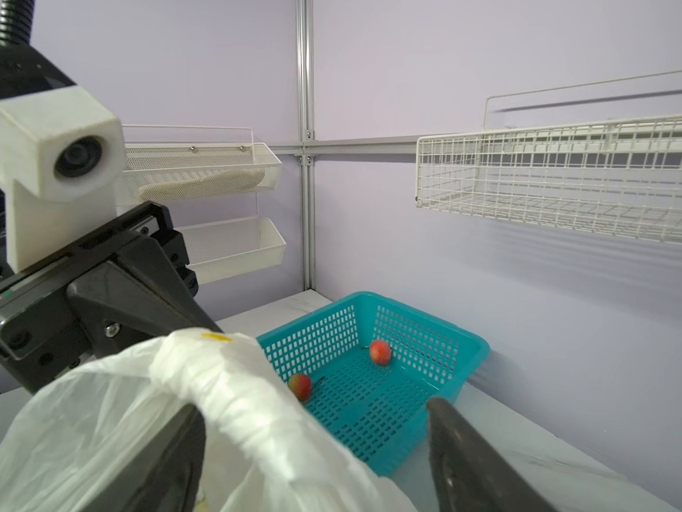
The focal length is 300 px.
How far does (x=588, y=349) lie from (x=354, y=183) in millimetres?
500

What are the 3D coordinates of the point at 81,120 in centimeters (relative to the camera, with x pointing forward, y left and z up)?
(9.2, 8.9, 4.3)

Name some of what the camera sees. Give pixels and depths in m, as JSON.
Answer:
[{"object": "teal basket", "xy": [422, 327], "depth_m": 0.562}]

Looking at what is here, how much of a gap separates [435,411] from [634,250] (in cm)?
44.0

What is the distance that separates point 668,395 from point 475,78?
448mm

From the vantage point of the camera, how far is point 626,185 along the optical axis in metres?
0.373

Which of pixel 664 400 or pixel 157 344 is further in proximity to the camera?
pixel 664 400

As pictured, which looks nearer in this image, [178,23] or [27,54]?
[27,54]

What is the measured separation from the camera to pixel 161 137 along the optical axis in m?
0.597

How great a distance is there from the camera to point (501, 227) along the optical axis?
1.640ft

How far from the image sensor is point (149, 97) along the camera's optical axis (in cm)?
57.0

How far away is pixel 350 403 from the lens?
504 mm

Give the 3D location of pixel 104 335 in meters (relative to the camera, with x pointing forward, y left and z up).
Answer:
(0.137, 0.116, -0.036)

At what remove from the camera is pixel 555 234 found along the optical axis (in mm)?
448

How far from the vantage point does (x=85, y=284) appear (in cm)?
12.6

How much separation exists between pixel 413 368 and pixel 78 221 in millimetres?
546

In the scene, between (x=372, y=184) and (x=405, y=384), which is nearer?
(x=405, y=384)

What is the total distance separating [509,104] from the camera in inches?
17.56
